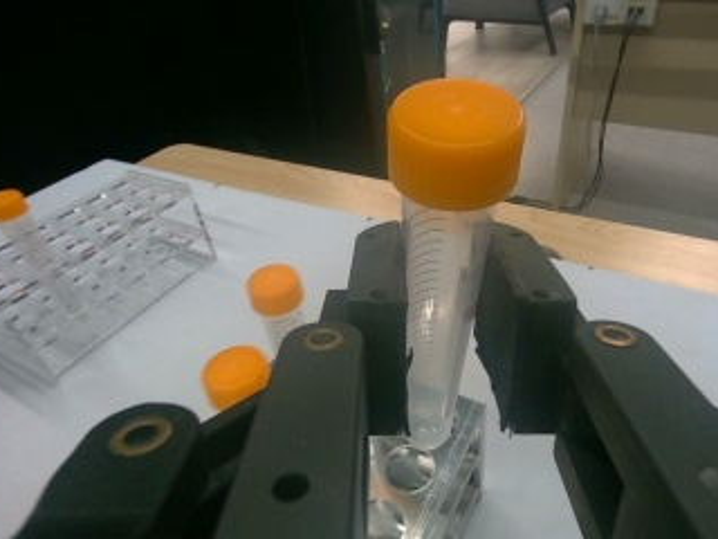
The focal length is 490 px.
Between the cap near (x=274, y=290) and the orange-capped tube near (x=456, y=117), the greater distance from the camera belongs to the cap.
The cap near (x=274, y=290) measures 21 mm across.
